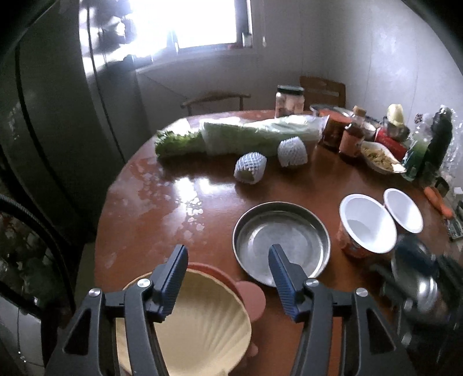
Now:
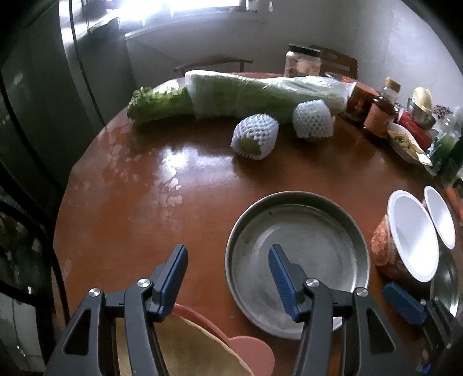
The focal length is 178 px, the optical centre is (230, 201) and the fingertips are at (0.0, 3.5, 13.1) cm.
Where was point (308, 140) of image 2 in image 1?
[288, 167]
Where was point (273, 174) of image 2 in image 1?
[263, 193]
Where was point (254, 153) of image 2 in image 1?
[249, 179]
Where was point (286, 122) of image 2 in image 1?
[274, 155]
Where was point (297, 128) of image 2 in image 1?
[280, 160]
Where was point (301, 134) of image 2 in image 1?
[283, 163]
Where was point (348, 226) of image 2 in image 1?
[315, 223]
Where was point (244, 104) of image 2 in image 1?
[242, 144]
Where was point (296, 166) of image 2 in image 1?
[281, 186]
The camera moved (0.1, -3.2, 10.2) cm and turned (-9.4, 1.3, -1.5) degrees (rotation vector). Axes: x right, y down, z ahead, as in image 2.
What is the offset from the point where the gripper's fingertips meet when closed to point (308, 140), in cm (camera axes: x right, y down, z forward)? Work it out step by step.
Same point in image 1: (288, 167)
Lens distortion: too large to triangulate
Depth by eye ≈ 23.6 cm
Right of the camera ≈ 11.6 cm
Down from the camera ≈ -9.2 cm
Offset = (right, down, depth) − fingertips = (11.6, -9.2, 23.6) − (0.0, 3.5, 13.1) = (11.6, -12.7, 10.5) cm
Between the fingers? no
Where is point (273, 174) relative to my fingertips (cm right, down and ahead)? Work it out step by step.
Same point in image 1: (263, 193)
Lens distortion: small
With the camera's turn undone = (263, 193) rotated by (9.4, -1.3, 1.5) degrees = (260, 164)
Shift in x = 260 − 273 = -13 px
Pixels from centre = 260 − 230 = 30 px
Depth = (focal length × move right − pixels from centre × move ahead) ÷ shift = (178 × 0.1 − 30 × 10.2) ÷ (-13) = (17.8 − 306) ÷ (-13) = -288.2 ÷ (-13) = 22.2 cm
Right of the camera ≈ 5.5 cm
Down from the camera ≈ -3.5 cm
Offset = (right, down, depth) − fingertips = (5.5, -3.5, 22.2) − (0.0, 3.5, 13.1) = (5.5, -7.0, 9.1) cm
Between the fingers? no
